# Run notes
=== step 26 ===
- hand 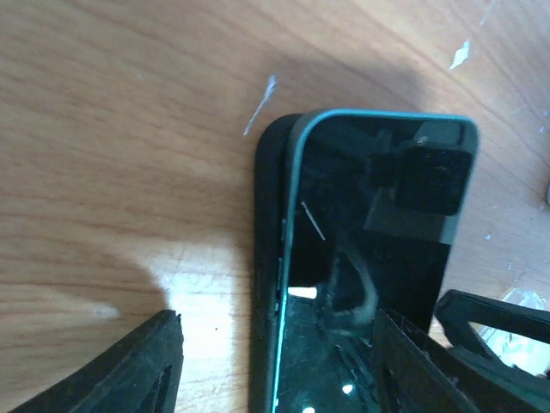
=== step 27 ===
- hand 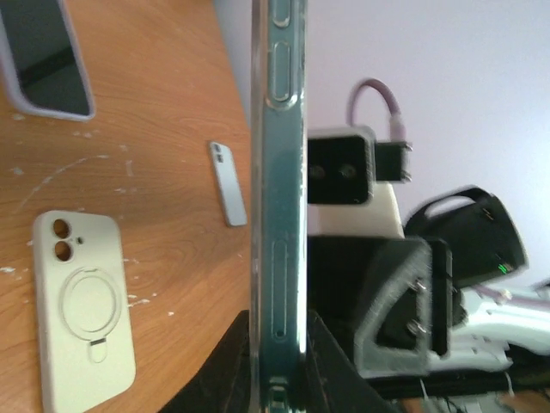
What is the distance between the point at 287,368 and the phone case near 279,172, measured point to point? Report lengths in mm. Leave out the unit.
38
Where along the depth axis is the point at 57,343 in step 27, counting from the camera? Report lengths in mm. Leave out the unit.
233
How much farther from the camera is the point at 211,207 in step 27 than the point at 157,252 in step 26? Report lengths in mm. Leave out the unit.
424
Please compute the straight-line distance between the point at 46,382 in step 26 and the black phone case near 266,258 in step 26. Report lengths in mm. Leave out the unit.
65
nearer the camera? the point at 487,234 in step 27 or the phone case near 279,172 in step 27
phone case near 279,172 in step 27
